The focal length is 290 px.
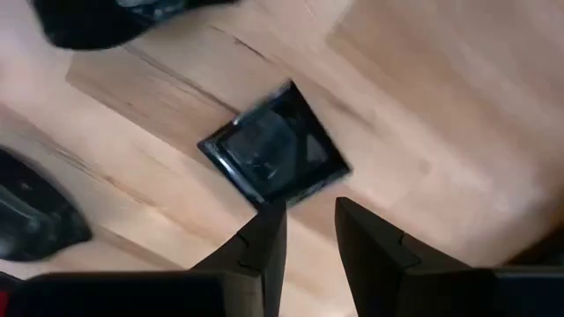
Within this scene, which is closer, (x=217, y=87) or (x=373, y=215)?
(x=373, y=215)

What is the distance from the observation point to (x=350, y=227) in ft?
0.281

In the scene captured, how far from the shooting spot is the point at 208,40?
0.477ft

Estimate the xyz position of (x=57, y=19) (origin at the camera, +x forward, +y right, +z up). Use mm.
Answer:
(110, -90, 54)

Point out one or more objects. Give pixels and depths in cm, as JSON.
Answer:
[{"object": "small square plate", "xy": [273, 151], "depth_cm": 16.1}]

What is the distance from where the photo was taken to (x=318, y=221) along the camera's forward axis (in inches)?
7.64

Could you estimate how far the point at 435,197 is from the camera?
0.183m

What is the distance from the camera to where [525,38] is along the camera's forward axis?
0.141 m

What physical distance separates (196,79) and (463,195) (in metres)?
0.178

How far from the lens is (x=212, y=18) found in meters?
0.141

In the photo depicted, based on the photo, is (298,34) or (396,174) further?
(396,174)

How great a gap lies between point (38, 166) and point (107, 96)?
74 millimetres

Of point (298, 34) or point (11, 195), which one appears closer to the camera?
point (298, 34)

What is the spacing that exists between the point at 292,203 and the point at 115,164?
0.114m

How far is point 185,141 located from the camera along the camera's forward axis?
171mm

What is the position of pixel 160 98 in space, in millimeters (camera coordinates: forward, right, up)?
(159, -71, 34)

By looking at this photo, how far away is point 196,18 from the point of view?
0.141m

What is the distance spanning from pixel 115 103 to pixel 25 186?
0.253 ft
